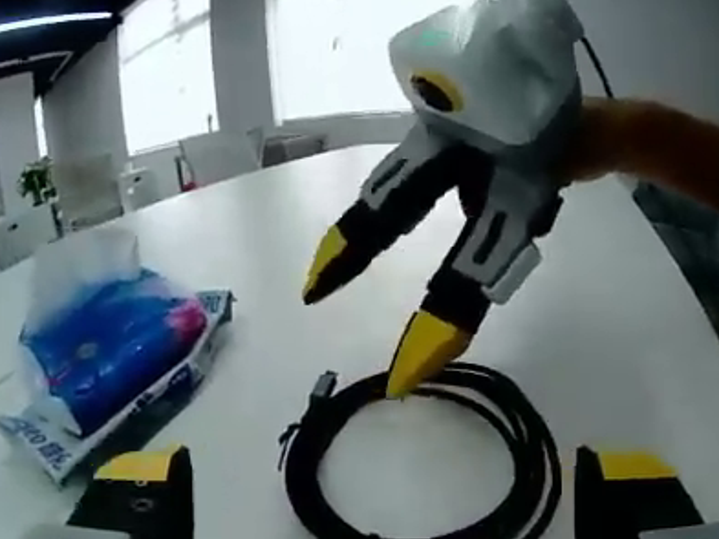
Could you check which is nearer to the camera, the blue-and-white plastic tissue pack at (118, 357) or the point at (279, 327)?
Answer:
blue-and-white plastic tissue pack at (118, 357)
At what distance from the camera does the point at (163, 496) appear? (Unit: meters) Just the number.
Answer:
0.071
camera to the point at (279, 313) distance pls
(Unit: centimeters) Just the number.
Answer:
33.2
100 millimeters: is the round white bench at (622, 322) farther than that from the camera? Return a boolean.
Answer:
true
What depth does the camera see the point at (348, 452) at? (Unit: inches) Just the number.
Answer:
7.3
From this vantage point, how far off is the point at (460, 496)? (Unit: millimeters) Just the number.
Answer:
151
